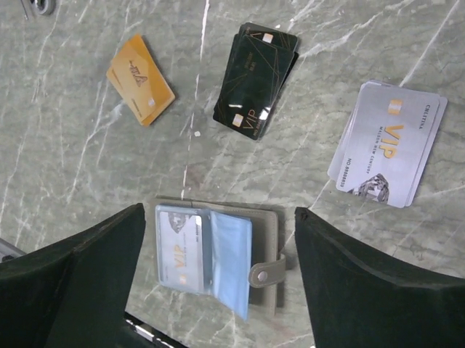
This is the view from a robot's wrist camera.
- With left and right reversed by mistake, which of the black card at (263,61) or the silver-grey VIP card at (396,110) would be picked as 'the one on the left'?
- the silver-grey VIP card
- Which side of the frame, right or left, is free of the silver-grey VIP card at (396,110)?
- left
